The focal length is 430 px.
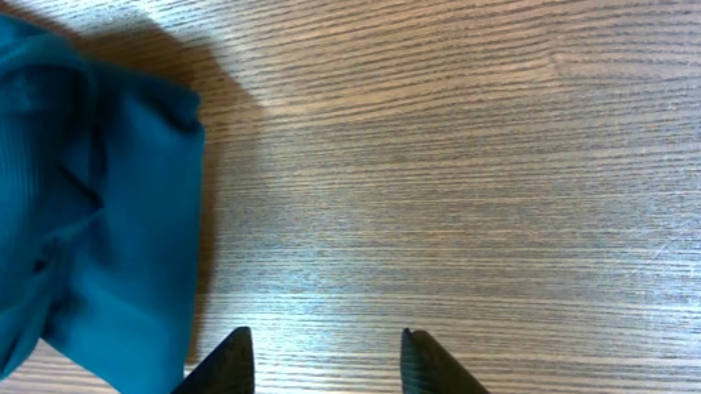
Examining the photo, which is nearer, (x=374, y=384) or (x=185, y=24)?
(x=185, y=24)

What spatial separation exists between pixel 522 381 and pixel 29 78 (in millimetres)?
239

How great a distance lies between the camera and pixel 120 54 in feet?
0.636

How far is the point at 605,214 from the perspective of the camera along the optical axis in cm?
17.4

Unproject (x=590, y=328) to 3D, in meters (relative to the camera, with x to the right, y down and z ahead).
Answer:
(0.106, 0.058, 0.191)

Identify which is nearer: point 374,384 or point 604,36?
point 604,36

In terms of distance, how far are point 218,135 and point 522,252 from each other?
0.146m

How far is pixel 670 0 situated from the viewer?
14.6cm

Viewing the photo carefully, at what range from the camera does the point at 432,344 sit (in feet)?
0.271

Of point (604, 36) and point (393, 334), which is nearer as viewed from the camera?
point (604, 36)

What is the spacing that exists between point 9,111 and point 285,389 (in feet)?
0.621

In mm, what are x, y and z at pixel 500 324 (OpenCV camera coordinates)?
(69, 59, 200)

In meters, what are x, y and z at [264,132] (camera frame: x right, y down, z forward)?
(-0.039, -0.029, 0.192)

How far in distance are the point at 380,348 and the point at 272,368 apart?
6.5 cm

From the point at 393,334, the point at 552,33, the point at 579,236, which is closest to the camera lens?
the point at 552,33

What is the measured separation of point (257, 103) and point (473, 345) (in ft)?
0.498

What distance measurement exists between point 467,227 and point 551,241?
35mm

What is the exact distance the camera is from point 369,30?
16.9cm

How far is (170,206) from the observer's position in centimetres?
18.2

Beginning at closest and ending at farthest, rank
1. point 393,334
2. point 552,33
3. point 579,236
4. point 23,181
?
point 23,181 < point 552,33 < point 579,236 < point 393,334

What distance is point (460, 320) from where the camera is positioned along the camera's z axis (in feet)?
0.668

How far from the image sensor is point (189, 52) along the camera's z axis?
0.187m

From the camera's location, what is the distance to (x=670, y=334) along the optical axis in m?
0.185
